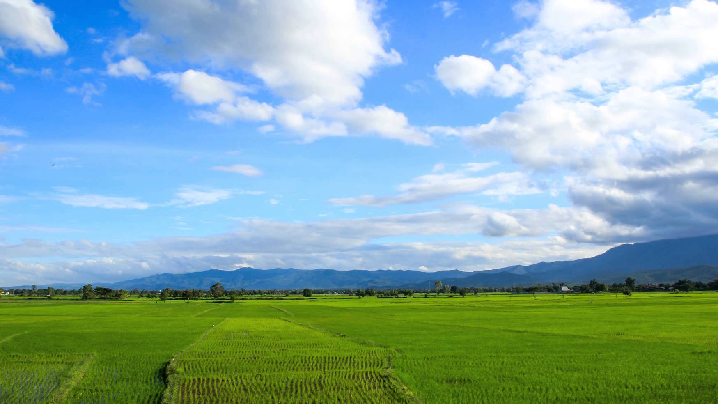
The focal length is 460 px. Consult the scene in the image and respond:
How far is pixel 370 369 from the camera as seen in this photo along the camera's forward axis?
18299 millimetres

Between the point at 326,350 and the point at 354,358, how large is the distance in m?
2.69

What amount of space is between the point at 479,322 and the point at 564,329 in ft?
26.9

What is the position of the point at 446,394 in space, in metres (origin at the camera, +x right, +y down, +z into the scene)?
(2.72, 6.00, 14.26)

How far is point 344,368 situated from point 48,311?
2397 inches

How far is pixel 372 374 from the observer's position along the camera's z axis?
17410 millimetres

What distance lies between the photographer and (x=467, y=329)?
33.2 meters

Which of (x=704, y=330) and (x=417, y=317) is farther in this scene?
(x=417, y=317)

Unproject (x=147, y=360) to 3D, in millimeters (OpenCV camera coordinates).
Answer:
(-9570, 7207, 20707)

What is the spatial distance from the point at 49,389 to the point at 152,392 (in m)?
3.93

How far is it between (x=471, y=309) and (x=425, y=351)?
38814mm

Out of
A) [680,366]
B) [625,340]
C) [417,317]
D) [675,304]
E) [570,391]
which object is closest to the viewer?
[570,391]

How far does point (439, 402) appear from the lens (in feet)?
44.0

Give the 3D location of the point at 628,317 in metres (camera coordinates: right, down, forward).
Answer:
(24.16, 10.42, 41.33)

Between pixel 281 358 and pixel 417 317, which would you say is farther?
pixel 417 317

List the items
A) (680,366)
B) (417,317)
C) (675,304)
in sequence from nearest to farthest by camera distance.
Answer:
(680,366), (417,317), (675,304)

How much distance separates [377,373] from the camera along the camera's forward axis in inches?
693

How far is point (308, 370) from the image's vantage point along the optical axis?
18.0 metres

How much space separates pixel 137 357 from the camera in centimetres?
2151

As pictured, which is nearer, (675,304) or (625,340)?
(625,340)

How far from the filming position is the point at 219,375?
56.5ft

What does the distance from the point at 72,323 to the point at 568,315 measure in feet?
153

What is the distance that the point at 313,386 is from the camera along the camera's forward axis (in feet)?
51.5
